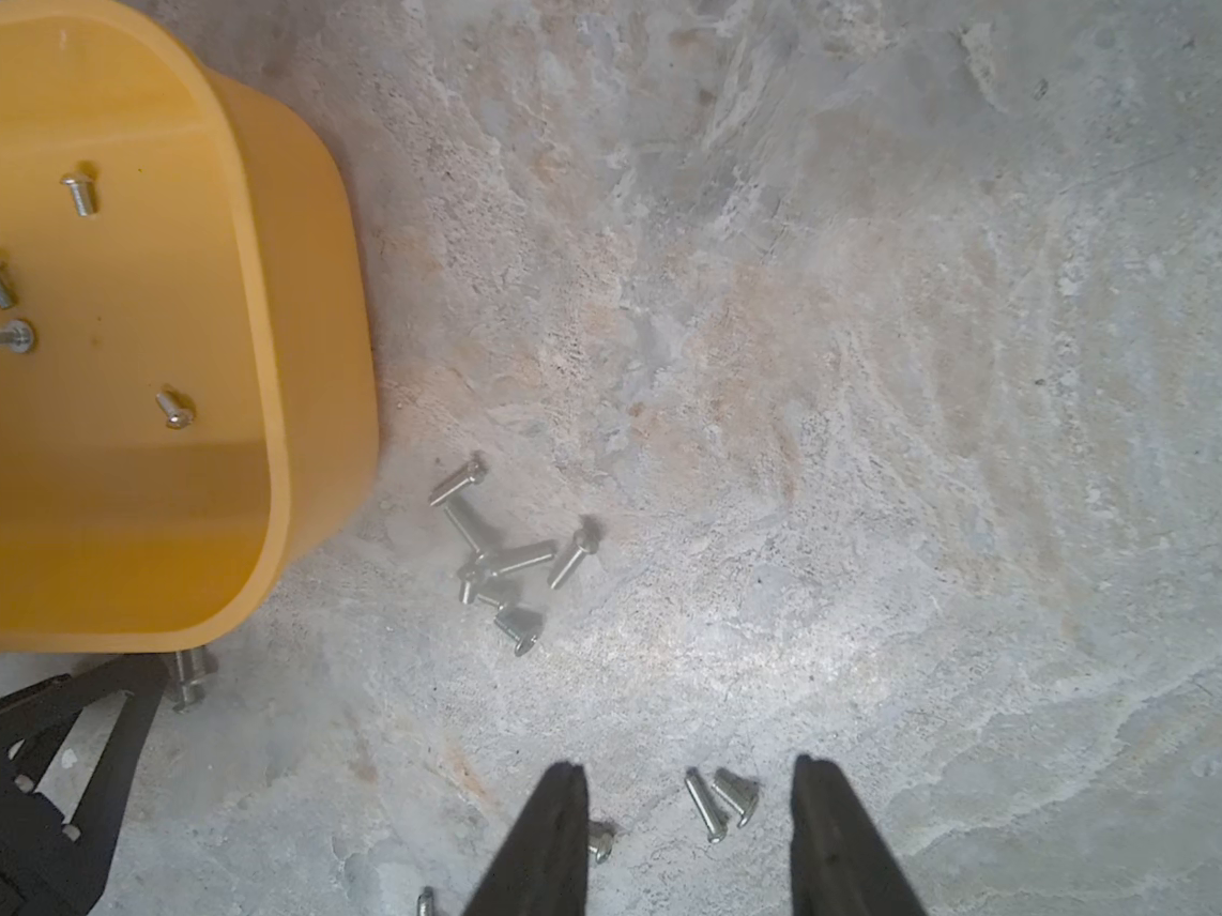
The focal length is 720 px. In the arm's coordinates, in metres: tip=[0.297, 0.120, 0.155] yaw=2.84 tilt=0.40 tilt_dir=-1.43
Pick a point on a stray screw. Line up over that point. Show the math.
Stray screw: pixel (424, 903)
Where the gripper would land: (774, 497)
Error right in the picture ~ -0.135 m
Error up in the picture ~ -0.159 m
Picture right, in the arm's axes = (cos(yaw), sin(yaw)) = (cos(2.84), sin(2.84)) = (-0.955, 0.297)
Picture up, in the arm's axes = (-sin(yaw), cos(yaw)) = (-0.297, -0.955)
Move = error right * picture right + error up * picture up = -0.135 * (-0.955, 0.297) + (-0.159) * (-0.297, -0.955) = (0.176, 0.112) m
New position = tip + move = (0.297, 0.120) + (0.176, 0.112) = (0.473, 0.232) m
Distance to move = sqrt(0.176**2 + 0.112**2) = 0.209 m
Lined up before the move (within 0.02 m)? 0.209 >= 0.02, so no
